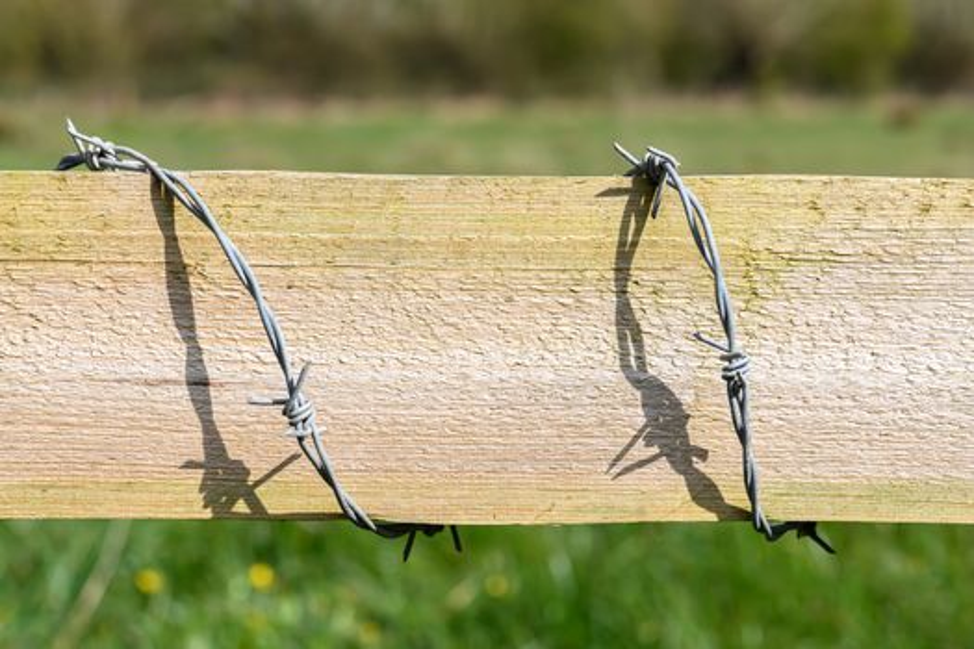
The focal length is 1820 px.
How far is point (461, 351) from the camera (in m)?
0.542
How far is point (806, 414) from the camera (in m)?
0.549
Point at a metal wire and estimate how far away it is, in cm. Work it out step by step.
Pixel: (271, 327)
Endpoints: (71, 123), (409, 553)
Span in pixels = sqrt((409 - 71)**2 + (553 - 123)**2) = 547 px
Physical span ~ 16.0 cm
Distance = focal length * physical span / span in pixels = 1820 * 16.0 / 547 = 53.2 cm
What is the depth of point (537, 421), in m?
0.548
